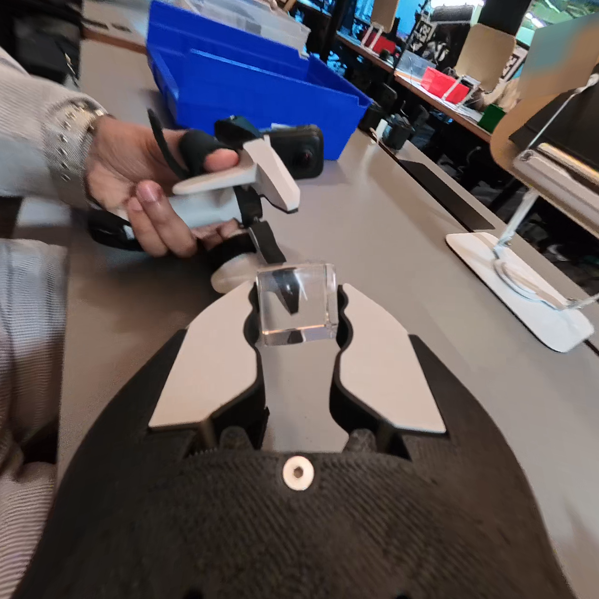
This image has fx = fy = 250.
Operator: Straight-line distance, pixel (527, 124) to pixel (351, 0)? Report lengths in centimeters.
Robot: 492.7 centimeters
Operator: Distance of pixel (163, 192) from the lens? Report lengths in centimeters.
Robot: 17.6 centimeters
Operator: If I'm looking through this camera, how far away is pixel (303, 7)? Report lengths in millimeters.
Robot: 2964 millimeters
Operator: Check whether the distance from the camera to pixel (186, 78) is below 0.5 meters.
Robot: yep
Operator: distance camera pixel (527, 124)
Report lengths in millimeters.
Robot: 309 millimeters
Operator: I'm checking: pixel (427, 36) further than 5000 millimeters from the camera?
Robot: nope
